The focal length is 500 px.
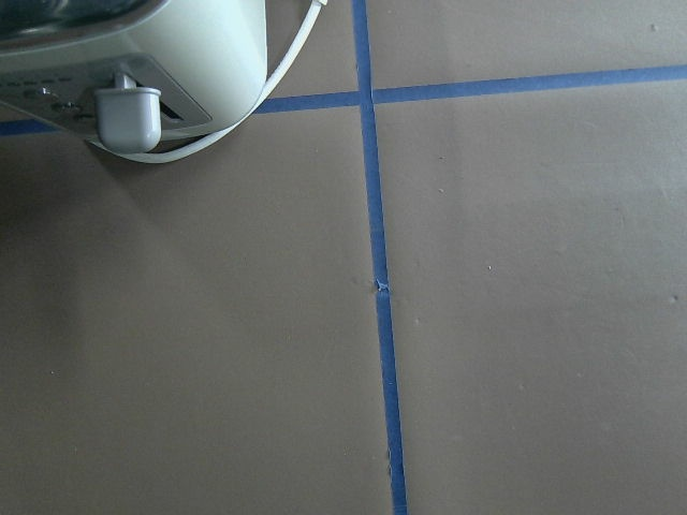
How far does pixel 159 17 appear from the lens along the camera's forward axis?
18.2 centimetres

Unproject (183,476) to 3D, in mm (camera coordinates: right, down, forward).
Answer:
(-114, 153, 352)

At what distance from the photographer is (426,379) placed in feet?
1.155

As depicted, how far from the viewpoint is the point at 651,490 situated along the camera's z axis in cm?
35.3

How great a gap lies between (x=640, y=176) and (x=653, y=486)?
22.1cm

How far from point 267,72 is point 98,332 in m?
0.218

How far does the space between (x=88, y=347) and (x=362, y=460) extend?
0.209 metres

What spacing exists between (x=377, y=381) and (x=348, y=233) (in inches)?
4.19

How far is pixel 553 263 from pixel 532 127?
9.7 cm

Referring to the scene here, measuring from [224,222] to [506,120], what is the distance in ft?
0.689

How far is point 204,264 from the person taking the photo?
35.1cm

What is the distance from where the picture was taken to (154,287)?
1.152 feet

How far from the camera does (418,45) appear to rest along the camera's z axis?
1.147 feet

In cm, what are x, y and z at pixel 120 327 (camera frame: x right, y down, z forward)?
(-15.7, 4.7, 35.1)

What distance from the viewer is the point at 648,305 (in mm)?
352

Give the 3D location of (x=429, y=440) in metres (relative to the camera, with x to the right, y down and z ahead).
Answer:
(0.061, 0.127, 0.353)

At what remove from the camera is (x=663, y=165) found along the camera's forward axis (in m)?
0.351

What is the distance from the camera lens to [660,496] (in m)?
0.353
